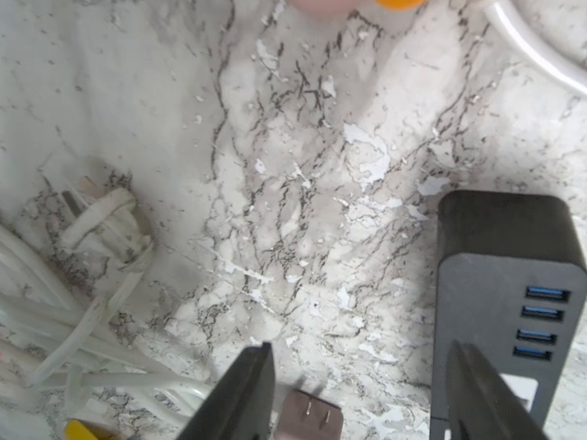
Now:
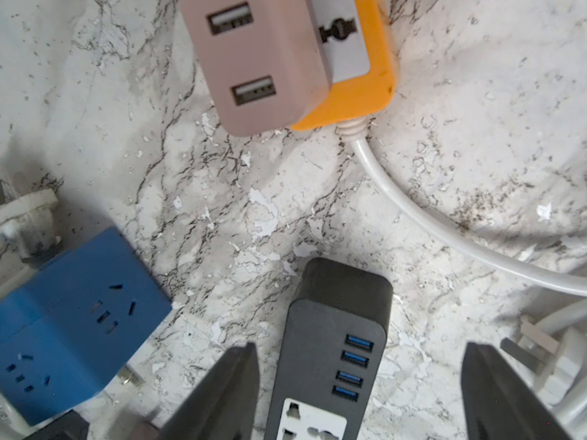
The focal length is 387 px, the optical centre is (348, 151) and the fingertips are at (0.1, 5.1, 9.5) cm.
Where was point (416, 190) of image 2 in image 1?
out of view
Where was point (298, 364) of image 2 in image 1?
[462, 328]
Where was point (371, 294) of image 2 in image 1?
[545, 225]
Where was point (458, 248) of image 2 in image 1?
out of view
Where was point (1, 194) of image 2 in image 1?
[74, 206]
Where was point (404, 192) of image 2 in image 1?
[578, 65]
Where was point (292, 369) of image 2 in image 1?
[455, 333]
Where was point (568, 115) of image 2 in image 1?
out of view
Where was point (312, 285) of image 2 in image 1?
[458, 229]
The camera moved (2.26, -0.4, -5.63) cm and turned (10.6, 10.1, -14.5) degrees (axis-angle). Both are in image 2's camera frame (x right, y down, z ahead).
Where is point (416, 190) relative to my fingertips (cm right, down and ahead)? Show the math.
Same point in image 1: out of view, so can't triangulate
Depth by eye ≈ 18.7 cm
Right of the camera = (x - centre x) · depth / focal length = (416 - 348) · 18.7 / 387 = 3.3 cm
Down from the camera = (y - centre y) · depth / focal length = (190 - 151) · 18.7 / 387 = 1.9 cm
From the fingertips = (right, down, depth) - fingertips = (3.3, 1.9, 18.7) - (0.1, 5.1, 9.5) = (3.2, -3.2, 9.2) cm
Between the fingers? no
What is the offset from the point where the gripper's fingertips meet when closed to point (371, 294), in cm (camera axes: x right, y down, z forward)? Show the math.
Same point in image 1: (545, 225)
Lens distortion: small
Without the rotation = (545, 225) rotated by (-10.6, -10.1, 14.5) degrees = (442, 334)
Shift in x = 442 - 371 = 71 px
Pixels from centre = 442 - 348 = 94 px
Depth = (focal length · move right - pixels from centre · move ahead) / shift = (387 · 2.26 - 94 · (-5.63)) / 71 = (874.62 - (-529.22)) / 71 = 1403.84 / 71 = 19.8 cm
Right of the camera ≈ 1.2 cm
Down from the camera ≈ 6.8 cm
From the fingertips = (right, down, depth) - fingertips = (1.2, 6.8, 19.8) - (0.1, 5.1, 9.5) = (1.1, 1.7, 10.3) cm
Between the fingers? no
